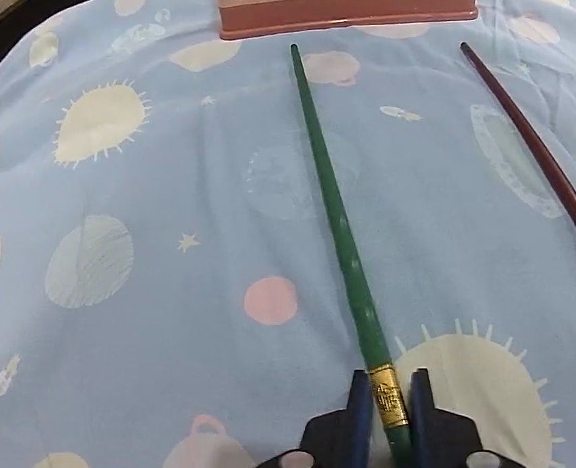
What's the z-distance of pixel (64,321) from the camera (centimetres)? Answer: 15.3
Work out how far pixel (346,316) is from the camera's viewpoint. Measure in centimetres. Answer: 13.7
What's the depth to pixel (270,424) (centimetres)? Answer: 12.0
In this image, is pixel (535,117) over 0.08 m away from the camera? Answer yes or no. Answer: Yes
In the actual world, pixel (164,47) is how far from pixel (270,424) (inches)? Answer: 10.3
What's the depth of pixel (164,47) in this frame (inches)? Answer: 10.8
